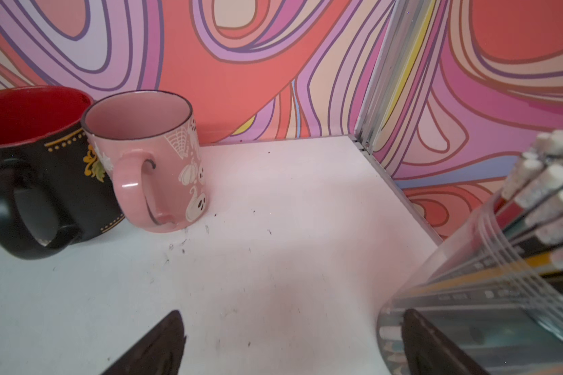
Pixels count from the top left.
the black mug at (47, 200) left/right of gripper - Left
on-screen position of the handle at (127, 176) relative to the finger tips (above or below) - Above
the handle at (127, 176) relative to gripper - 0.114 metres left, then 0.023 metres up, then 0.090 metres forward
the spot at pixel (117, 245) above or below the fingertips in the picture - Above
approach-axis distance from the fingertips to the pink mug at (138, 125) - 0.181 metres
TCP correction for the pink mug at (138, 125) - 0.154 metres left, then 0.038 metres up
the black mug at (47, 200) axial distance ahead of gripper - 0.112 metres
